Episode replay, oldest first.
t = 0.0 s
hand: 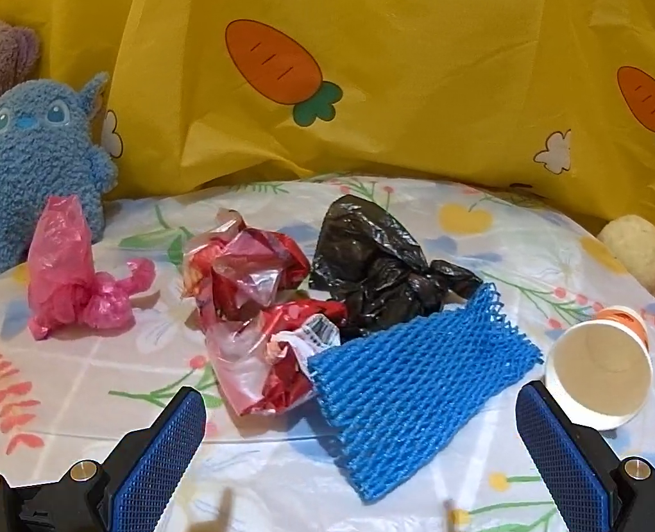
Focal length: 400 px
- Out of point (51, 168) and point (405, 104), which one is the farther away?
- Point (405, 104).
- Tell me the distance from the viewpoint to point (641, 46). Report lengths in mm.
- 375 mm.
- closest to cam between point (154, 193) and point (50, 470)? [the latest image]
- Point (50, 470).
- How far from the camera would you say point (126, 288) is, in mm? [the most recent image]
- 259 mm.
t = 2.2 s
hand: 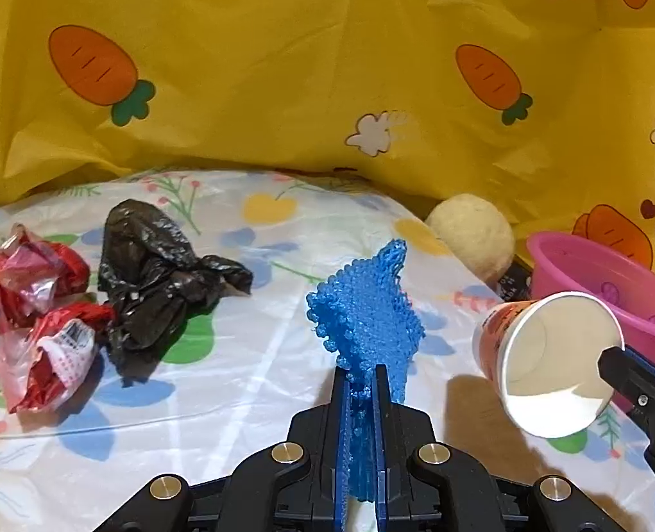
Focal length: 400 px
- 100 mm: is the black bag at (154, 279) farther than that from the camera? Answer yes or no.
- Yes.
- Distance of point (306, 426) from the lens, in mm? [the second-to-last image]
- 200 mm.
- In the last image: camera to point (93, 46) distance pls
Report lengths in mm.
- 351 mm.
